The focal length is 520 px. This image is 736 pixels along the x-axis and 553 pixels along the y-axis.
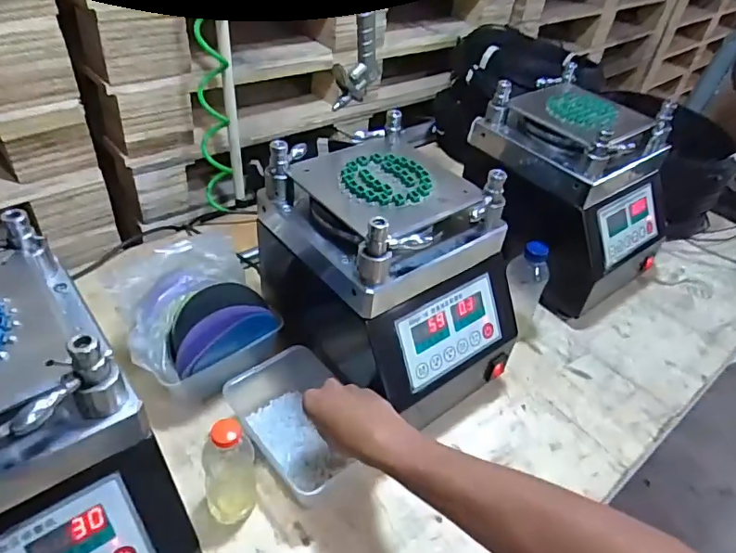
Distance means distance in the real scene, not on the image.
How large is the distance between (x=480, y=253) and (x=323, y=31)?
74.8 cm

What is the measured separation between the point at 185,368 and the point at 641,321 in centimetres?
72.5

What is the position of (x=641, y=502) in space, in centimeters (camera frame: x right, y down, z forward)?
(80.1, 66.0, 153.0)

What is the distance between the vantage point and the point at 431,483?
420 mm

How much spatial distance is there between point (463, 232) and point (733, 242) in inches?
31.36

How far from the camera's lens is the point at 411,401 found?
0.576m

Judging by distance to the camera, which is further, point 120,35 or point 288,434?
point 120,35

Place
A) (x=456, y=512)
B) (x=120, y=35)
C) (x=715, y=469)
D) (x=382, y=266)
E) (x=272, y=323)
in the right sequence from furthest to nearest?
(x=715, y=469), (x=120, y=35), (x=272, y=323), (x=382, y=266), (x=456, y=512)

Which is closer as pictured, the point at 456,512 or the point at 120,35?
the point at 456,512

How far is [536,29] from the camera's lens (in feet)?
5.144

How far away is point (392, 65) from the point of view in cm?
133.6

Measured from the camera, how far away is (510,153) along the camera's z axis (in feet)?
3.338

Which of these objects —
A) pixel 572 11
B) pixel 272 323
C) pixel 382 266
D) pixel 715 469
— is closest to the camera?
pixel 382 266

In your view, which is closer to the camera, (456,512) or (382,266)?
(456,512)

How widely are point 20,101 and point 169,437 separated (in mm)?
565

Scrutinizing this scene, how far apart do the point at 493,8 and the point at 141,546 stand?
1.447 m

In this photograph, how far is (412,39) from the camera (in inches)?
51.63

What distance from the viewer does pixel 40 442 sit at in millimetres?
366

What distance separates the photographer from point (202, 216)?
106.0 cm

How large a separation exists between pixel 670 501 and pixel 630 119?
4.135ft

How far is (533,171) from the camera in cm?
98.4

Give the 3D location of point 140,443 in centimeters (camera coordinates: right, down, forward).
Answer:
(-18.2, 13.3, 41.8)

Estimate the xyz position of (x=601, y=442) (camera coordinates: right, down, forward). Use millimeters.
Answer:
(307, 218, 689)
